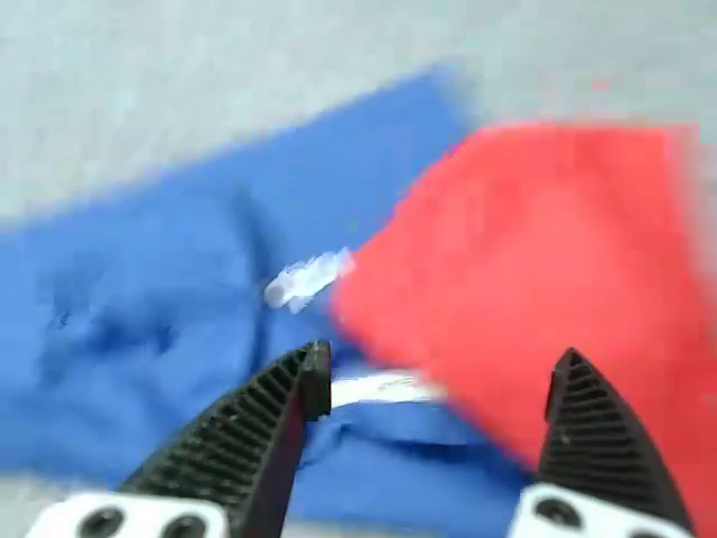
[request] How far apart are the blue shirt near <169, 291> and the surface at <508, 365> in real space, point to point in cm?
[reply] 15.3 cm
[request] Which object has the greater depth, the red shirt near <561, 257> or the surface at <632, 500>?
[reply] the red shirt near <561, 257>
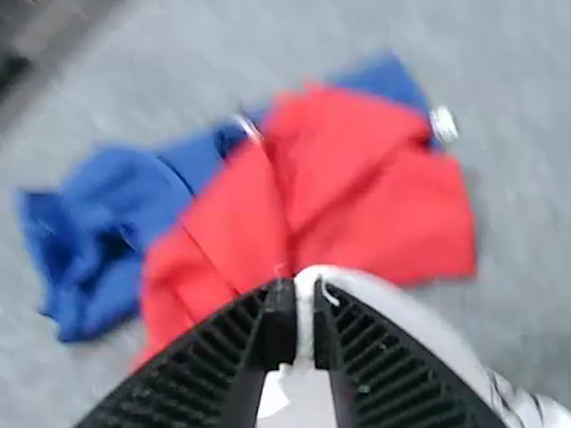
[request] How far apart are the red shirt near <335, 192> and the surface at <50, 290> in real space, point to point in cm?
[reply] 19.8 cm
